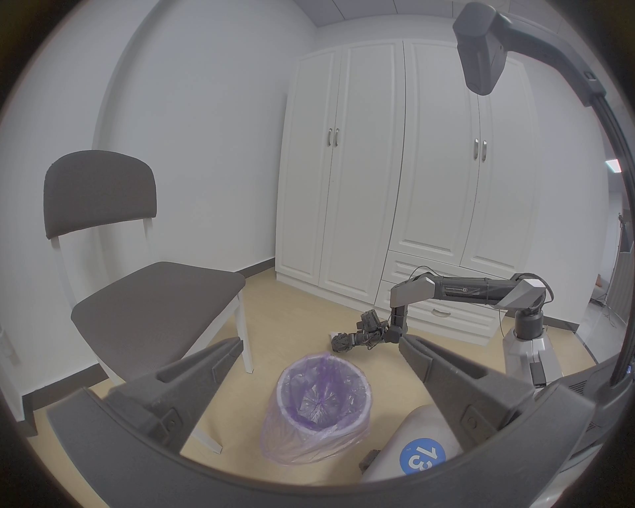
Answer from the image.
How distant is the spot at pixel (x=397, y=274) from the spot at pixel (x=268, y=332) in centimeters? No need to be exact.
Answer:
77 centimetres
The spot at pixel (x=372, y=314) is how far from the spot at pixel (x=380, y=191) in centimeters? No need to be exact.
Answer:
63 centimetres
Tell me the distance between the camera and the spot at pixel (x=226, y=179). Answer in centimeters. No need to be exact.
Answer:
99 centimetres
